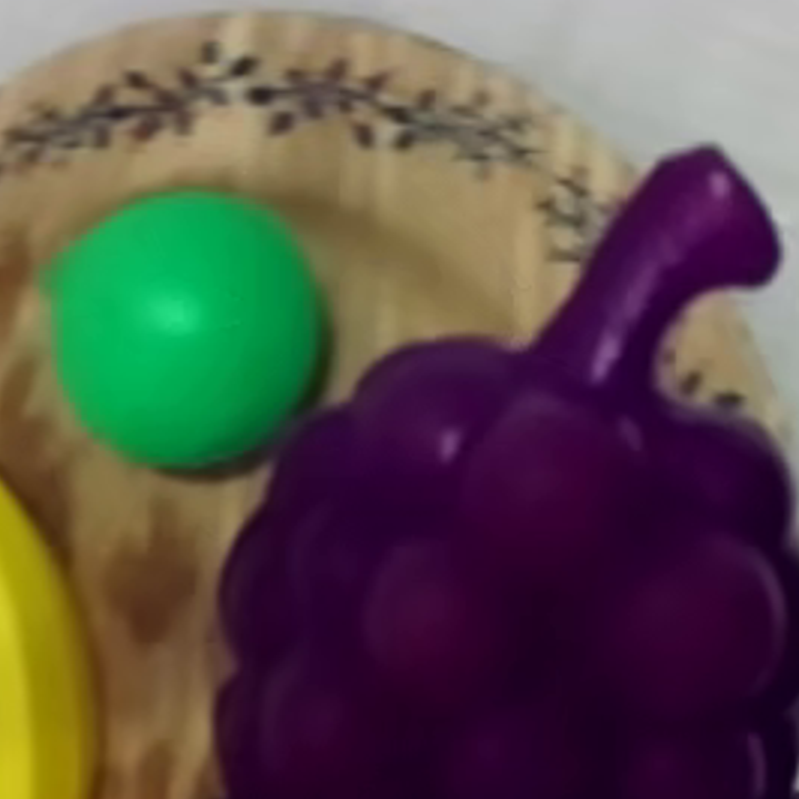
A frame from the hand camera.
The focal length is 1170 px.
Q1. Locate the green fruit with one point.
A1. (x=187, y=325)

